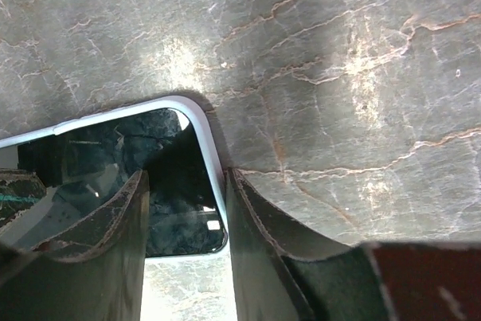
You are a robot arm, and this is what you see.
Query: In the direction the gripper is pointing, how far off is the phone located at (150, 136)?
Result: 16 mm
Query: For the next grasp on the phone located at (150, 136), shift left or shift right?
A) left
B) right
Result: A) left
